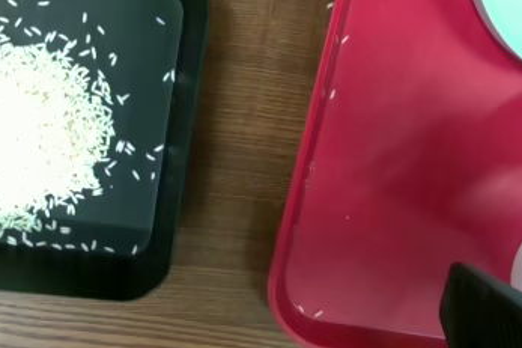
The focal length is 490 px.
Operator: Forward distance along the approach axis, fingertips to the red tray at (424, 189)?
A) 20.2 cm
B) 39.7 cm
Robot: A
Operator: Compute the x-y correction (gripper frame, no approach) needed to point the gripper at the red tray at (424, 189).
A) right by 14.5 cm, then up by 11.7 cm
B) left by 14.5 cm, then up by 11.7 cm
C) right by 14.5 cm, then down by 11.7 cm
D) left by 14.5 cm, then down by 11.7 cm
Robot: C
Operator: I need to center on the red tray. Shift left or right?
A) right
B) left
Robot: A
